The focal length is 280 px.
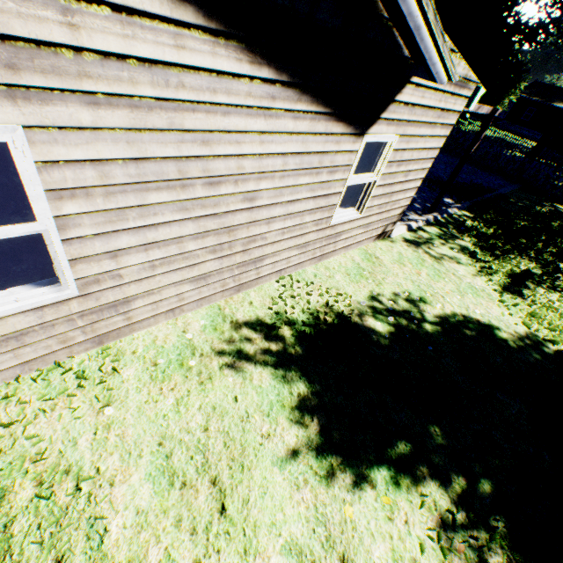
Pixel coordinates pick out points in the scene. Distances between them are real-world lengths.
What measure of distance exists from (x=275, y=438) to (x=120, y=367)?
6.71ft

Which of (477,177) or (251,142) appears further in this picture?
(477,177)

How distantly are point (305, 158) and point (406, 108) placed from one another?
2.15m

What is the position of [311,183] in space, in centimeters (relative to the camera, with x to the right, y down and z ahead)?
(45, -145, 417)

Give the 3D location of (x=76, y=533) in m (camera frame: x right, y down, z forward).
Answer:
(-1.70, 2.09, 2.34)

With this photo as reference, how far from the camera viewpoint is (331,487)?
300 cm

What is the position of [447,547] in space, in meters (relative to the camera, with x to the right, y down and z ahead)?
(1.67, 2.67, 2.83)

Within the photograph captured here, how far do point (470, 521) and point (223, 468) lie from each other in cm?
272

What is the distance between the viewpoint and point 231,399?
3441 millimetres

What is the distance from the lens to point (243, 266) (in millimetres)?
4391

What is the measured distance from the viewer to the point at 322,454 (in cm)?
322

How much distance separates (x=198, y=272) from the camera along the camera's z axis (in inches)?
151

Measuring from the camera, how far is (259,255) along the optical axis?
14.7ft

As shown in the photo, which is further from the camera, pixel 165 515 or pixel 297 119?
pixel 297 119

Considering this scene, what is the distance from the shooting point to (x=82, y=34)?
179 centimetres

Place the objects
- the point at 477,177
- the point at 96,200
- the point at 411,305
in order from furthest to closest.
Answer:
the point at 477,177 > the point at 411,305 > the point at 96,200

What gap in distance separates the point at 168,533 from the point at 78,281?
8.07ft

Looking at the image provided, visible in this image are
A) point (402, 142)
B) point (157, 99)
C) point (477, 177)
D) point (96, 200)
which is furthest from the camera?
point (477, 177)

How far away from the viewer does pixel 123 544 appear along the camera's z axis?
2.35 metres

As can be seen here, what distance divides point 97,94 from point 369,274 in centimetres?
536

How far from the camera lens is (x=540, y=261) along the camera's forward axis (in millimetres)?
8805

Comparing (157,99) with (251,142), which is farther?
(251,142)

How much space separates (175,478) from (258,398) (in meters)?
1.18
